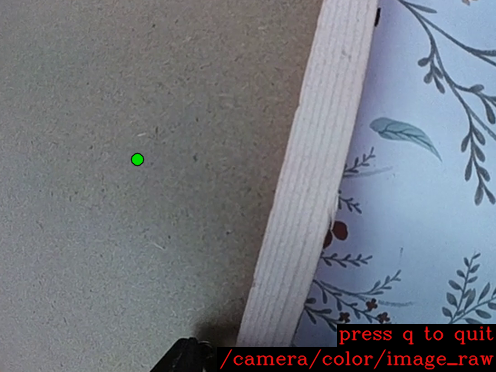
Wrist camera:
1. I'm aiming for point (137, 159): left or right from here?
Left, no doubt.
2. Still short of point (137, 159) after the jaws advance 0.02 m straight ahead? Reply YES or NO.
YES
